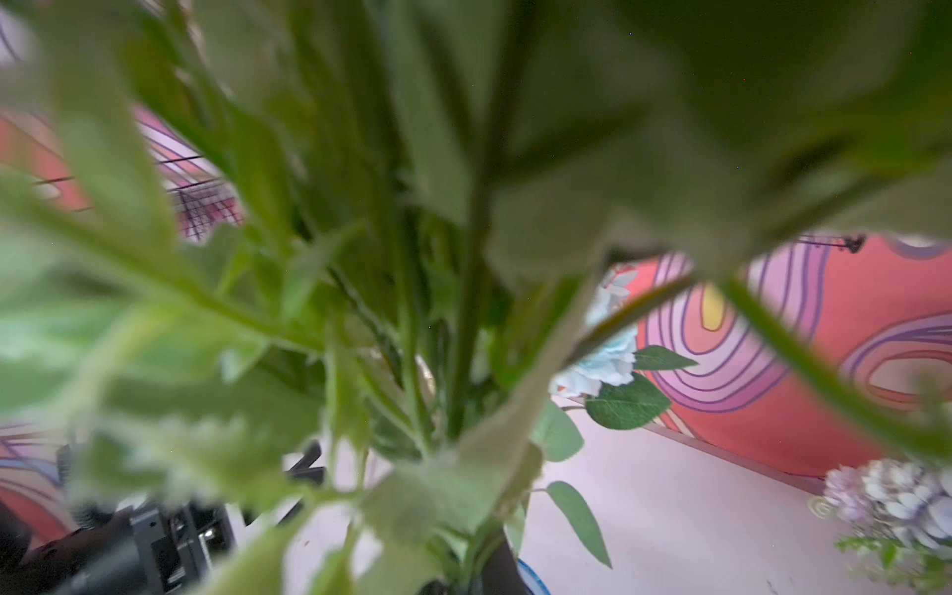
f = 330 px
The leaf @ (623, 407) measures 2.3 centimeters across.
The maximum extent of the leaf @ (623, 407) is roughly 3.3 centimeters.
